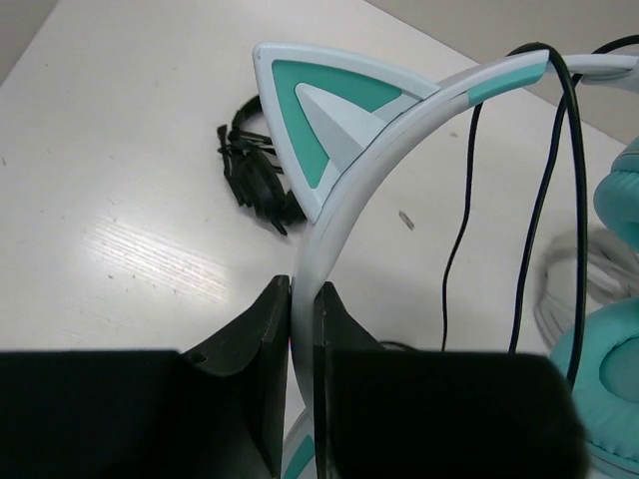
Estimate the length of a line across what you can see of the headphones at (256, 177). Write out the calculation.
Real span ≈ 15.5 cm
Endpoints: (234, 117), (277, 231)
Apparent span = √((277 − 234)² + (231 − 117)²) = 122 px
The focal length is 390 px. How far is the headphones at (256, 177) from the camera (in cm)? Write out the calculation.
Depth = focal length × real span / apparent span = 390 × 15.5 / 122 = 49.5 cm
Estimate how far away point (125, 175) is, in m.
0.486
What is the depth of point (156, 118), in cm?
50.7
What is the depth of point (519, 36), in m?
0.573
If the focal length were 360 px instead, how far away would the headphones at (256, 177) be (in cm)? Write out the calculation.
Depth = focal length × real span / apparent span = 360 × 15.5 / 122 = 45.7 cm
